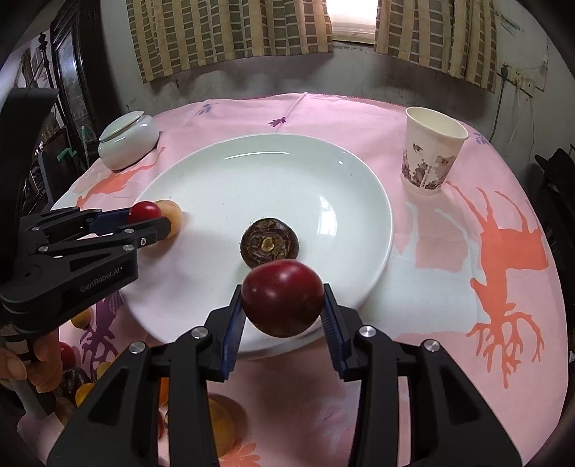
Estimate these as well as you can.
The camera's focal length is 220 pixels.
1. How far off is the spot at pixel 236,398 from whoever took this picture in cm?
11.6 centimeters.
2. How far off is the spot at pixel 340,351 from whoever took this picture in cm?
7.0 centimeters.
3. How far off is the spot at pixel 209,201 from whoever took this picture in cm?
23.2 centimeters.
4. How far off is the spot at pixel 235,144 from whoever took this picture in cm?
26.3 centimeters.
